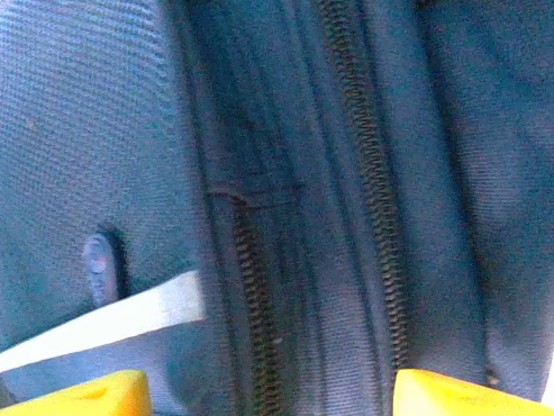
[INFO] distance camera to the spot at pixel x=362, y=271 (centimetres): 9.9
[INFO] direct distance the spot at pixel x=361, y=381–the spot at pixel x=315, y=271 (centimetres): 2.7
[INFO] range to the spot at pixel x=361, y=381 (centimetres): 9.8
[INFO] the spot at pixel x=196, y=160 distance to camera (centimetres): 9.0
